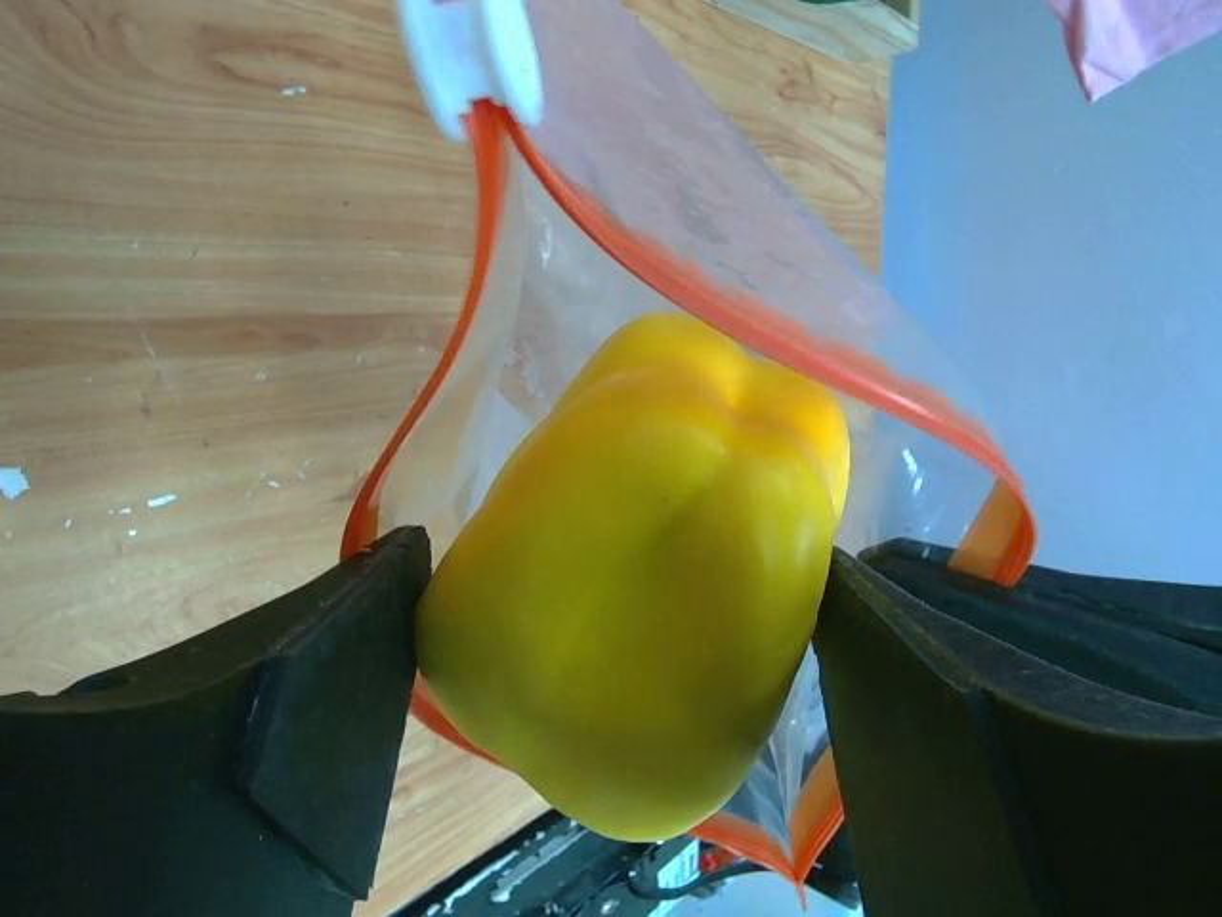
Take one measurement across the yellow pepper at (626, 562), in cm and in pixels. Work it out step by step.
Actual size ≈ 5.8 cm
Edges: (491, 489), (800, 658)
Apparent size = √((800 − 491)² + (658 − 489)²) = 352 px
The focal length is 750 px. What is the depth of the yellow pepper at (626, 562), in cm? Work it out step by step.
Distance from the camera = focal length × actual size ÷ apparent size = 750 × 5.8 ÷ 352 = 12.4 cm
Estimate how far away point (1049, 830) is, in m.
0.065
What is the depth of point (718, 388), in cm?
12.9
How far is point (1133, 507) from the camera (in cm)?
60.0
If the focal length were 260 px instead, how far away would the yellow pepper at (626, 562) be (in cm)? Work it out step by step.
Distance from the camera = focal length × actual size ÷ apparent size = 260 × 5.8 ÷ 352 = 4.3 cm
